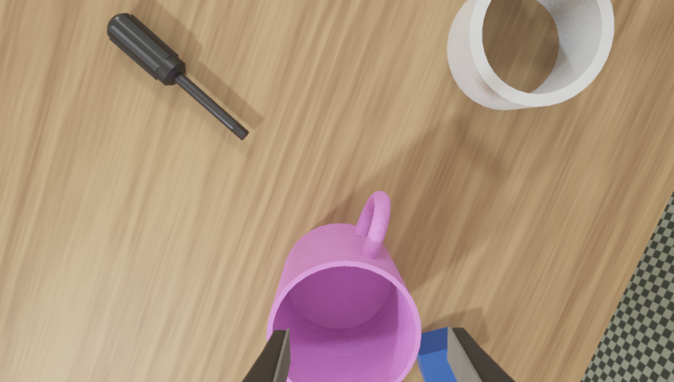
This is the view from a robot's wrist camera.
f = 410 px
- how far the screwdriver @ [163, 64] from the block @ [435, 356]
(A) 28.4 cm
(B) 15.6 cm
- A
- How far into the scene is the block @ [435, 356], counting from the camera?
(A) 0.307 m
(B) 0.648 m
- A
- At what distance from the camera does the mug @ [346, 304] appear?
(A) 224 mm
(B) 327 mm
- B
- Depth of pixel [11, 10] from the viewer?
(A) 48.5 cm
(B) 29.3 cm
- B
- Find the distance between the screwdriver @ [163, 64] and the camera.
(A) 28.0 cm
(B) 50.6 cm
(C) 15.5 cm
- A
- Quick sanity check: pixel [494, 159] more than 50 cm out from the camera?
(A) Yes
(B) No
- B
